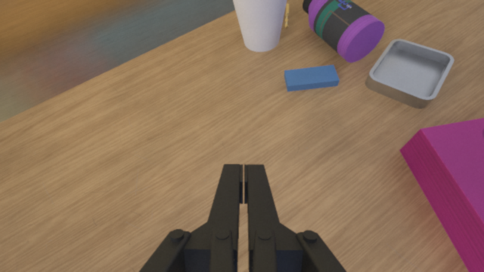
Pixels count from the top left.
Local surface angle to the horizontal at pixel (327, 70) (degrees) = 0
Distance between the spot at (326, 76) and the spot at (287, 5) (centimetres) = 16.8
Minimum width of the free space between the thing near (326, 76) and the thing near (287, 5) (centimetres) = 9.5
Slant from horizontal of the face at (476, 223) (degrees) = 90
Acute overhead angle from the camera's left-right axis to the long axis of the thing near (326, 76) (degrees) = 3
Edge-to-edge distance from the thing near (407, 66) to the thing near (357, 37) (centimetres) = 1.1
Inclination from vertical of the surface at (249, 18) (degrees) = 8
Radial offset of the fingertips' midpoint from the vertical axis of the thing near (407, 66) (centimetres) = 24.2
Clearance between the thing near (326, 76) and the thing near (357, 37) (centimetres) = 1.5
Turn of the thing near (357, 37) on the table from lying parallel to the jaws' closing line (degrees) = 64
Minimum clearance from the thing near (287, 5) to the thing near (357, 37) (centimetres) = 2.5
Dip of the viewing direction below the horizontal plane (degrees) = 58
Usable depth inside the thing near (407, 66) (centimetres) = 1.1
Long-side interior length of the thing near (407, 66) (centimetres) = 7.6
